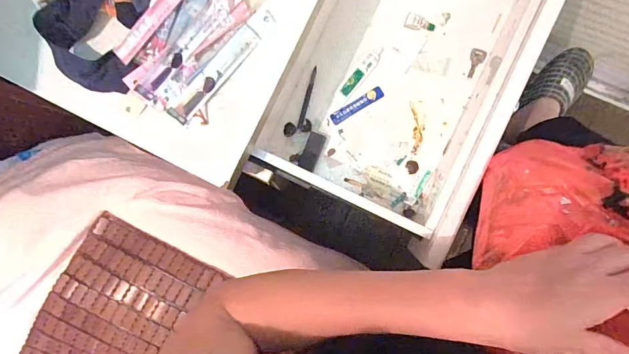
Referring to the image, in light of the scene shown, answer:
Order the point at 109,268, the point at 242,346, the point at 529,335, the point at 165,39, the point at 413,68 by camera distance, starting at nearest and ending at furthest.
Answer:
the point at 529,335 < the point at 242,346 < the point at 165,39 < the point at 109,268 < the point at 413,68

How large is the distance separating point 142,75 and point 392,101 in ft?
1.246

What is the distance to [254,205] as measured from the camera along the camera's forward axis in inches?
26.66

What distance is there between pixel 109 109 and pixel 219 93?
0.150 metres

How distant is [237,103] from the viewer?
1.528 ft

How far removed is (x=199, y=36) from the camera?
0.460 m

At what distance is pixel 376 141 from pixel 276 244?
0.783ft

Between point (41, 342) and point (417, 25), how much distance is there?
0.754 m

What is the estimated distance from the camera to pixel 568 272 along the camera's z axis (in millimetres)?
278

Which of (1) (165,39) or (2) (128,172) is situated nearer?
(1) (165,39)

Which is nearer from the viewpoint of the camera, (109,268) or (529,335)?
(529,335)

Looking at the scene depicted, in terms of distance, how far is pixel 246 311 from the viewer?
318 mm

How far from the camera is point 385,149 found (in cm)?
61.8

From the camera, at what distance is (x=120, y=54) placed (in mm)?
469

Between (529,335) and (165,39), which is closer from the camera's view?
(529,335)

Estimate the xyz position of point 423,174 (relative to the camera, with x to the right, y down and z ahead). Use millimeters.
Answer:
(180, -4, 604)

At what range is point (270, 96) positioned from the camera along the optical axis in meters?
0.469

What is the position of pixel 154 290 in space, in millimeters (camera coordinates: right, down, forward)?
(-227, 161, 532)

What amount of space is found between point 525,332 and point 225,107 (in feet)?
1.282

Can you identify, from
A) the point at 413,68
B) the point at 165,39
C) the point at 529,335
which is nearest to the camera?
the point at 529,335

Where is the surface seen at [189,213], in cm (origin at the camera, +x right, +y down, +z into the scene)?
(-19.5, 5.6, 58.2)

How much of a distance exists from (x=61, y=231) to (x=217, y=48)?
1.157 feet

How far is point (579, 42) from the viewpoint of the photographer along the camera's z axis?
2.774 feet
